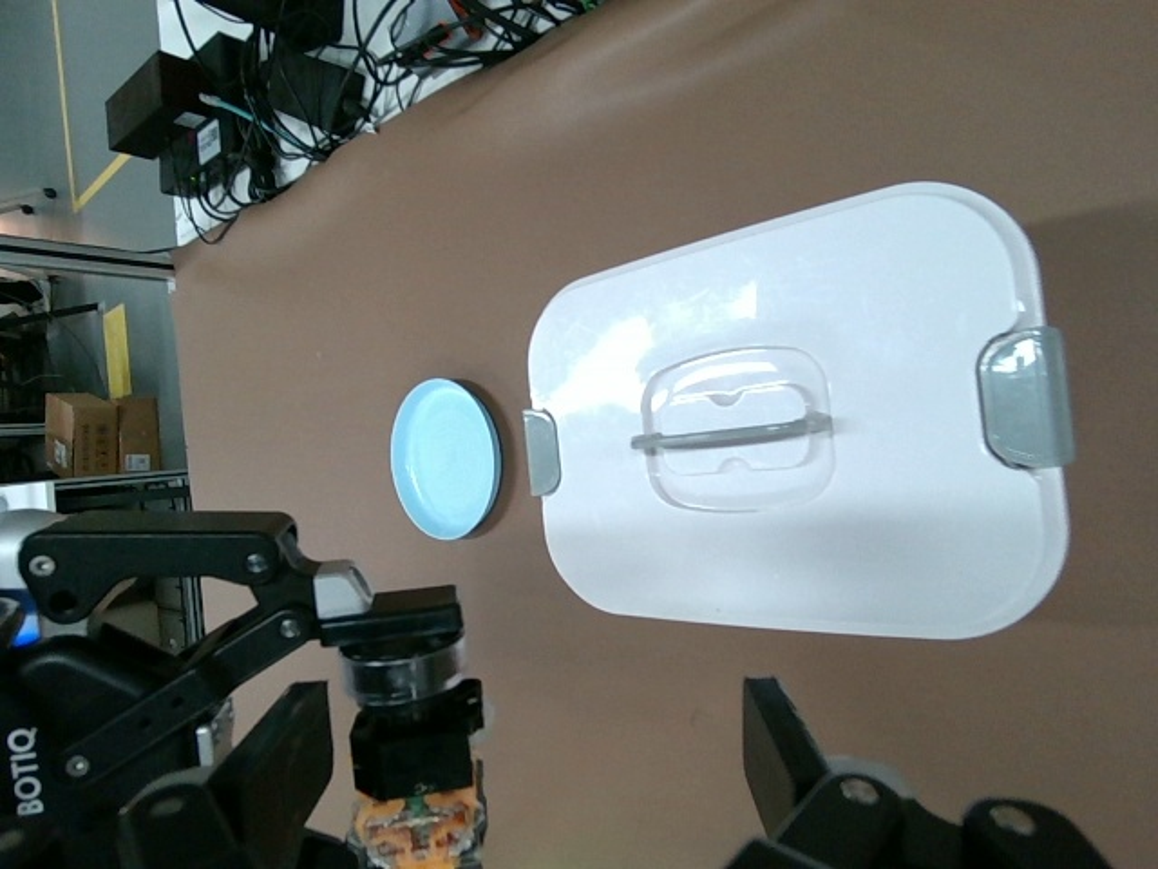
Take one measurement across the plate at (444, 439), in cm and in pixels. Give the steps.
True span ≈ 18.2 cm
Edge pixels: (446, 381), (446, 538)
Span in pixels = 538 − 381 = 157 px
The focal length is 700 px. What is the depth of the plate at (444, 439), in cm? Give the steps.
Depth = focal length × true span ÷ span in pixels = 700 × 18.2 ÷ 157 = 81.1 cm
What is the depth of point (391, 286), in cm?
87.3
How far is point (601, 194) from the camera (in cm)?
66.4
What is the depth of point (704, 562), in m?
0.44
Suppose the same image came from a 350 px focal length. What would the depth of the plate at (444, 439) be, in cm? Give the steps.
Depth = focal length × true span ÷ span in pixels = 350 × 18.2 ÷ 157 = 40.6 cm
